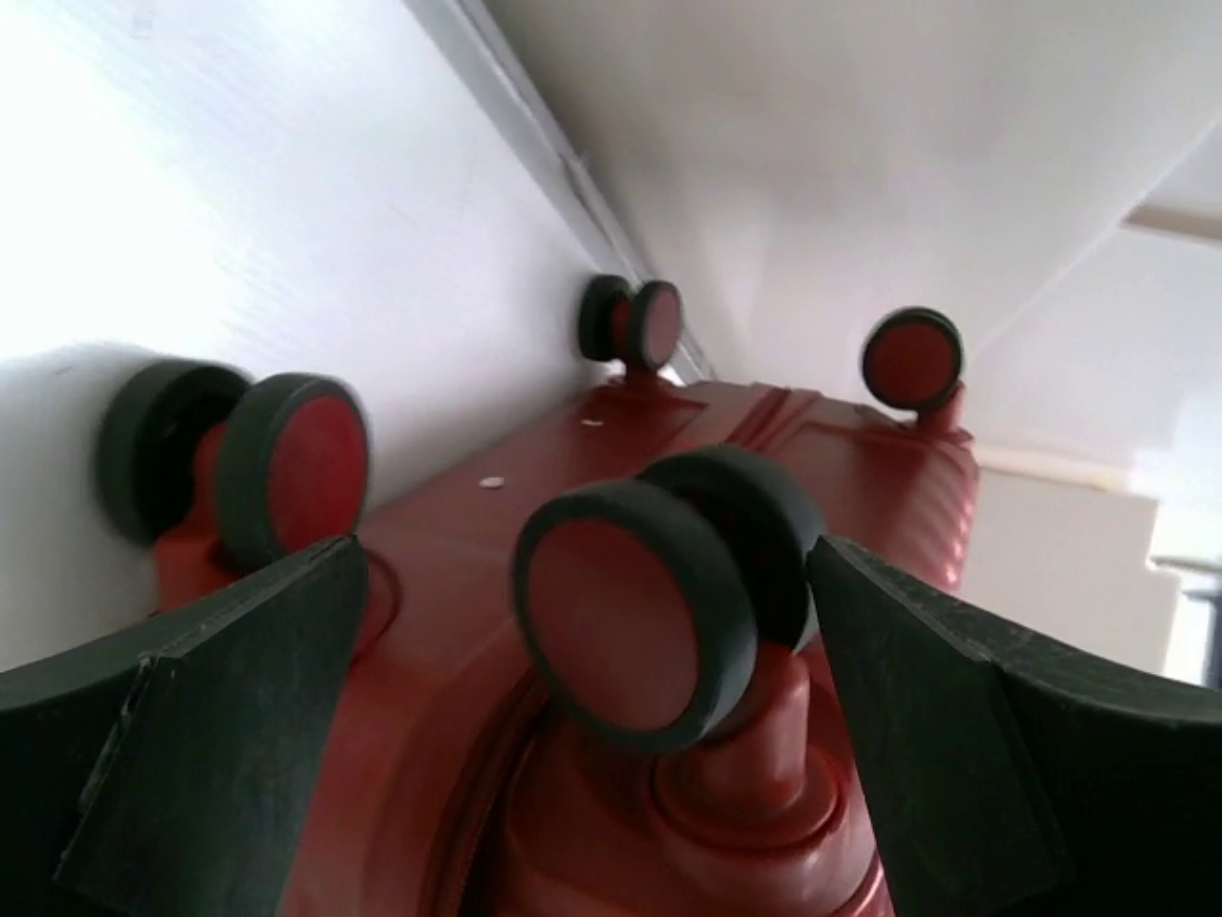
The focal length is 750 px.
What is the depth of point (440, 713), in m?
0.165
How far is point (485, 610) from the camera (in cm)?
20.8
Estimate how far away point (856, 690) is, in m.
0.124
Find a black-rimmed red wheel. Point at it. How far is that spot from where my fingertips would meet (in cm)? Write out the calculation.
Where the fingertips would meet: at (587, 550), depth: about 14.9 cm
Black-rimmed red wheel: at (913, 348), depth: about 40.7 cm
Forward = object depth - fingertip depth = 40.7 - 14.9 = 25.8 cm
Right of the fingertips: about 16.9 cm
Down from the fingertips: about -8.2 cm
Straight-line distance = sqrt(forward^2 + right^2 + down^2) = sqrt(25.8^2 + 16.9^2 + (-8.2)^2) = 31.9 cm
